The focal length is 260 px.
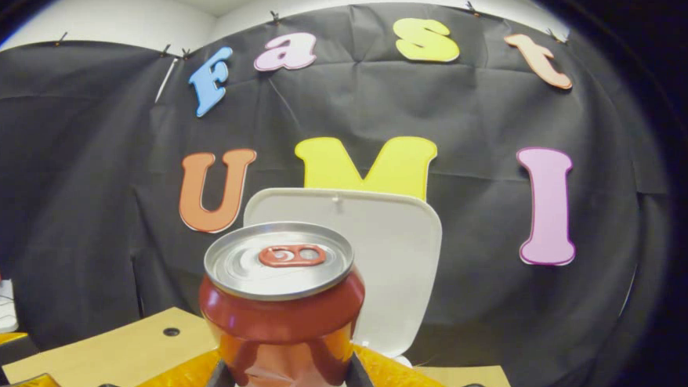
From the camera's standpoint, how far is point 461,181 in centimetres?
53.3

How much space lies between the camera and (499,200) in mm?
493

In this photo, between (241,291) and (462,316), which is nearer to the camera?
(241,291)

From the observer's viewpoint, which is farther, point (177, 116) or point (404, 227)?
point (177, 116)

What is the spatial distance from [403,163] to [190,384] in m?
0.584

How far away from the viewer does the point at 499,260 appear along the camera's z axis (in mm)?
468

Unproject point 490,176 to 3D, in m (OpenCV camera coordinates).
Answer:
(0.342, -0.061, 0.512)

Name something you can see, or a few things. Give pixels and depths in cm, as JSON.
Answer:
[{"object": "red pop can", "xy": [281, 316], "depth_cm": 6.5}]

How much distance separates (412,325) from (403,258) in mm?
77

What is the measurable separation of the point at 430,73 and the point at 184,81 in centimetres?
102.2

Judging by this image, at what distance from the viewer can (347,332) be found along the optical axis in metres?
0.080

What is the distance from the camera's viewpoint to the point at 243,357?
0.067 meters

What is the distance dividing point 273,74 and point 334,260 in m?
0.854

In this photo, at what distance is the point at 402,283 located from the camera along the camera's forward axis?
0.209m

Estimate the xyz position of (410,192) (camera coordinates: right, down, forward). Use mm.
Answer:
(155, -7, 564)

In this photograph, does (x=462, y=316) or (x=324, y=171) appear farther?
(x=324, y=171)

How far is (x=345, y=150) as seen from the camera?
0.628 metres

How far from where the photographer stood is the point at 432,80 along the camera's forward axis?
0.591 meters
